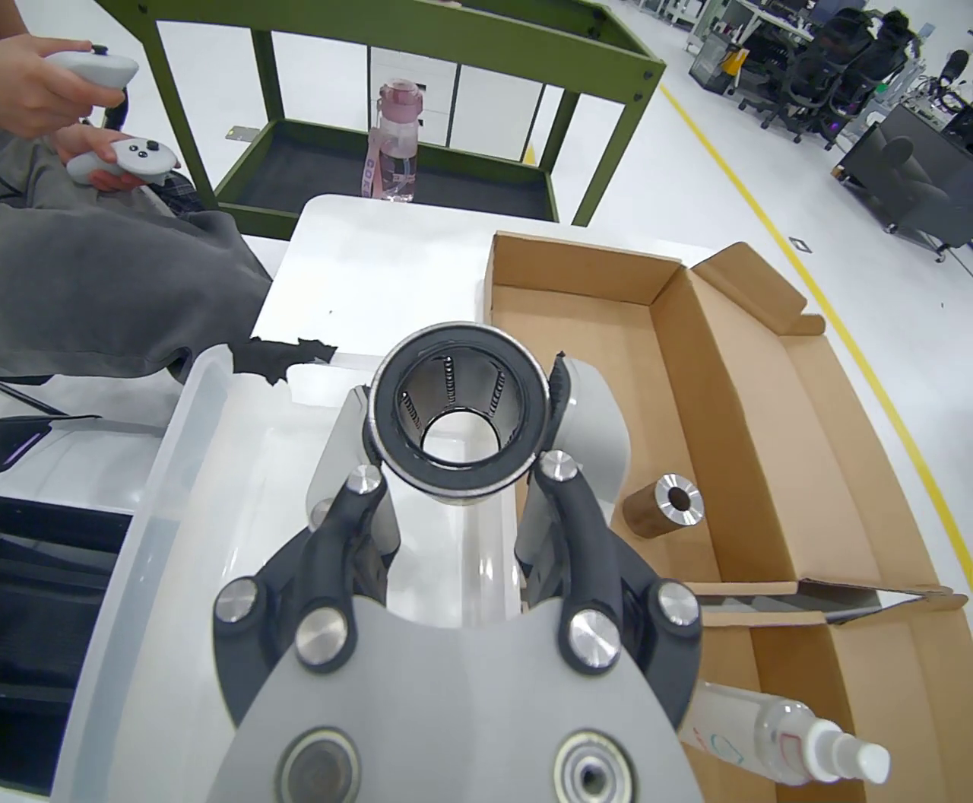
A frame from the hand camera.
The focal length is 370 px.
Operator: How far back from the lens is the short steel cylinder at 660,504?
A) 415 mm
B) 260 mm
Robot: B
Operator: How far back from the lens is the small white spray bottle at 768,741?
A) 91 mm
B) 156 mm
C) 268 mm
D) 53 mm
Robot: B
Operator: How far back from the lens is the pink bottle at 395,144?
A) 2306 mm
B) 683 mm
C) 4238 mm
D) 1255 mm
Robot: B
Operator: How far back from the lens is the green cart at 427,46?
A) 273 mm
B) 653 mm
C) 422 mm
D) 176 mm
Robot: C
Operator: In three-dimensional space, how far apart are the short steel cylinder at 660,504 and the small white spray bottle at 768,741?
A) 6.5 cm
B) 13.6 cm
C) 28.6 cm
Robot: B
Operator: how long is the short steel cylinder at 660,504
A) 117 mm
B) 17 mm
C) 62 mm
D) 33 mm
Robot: C
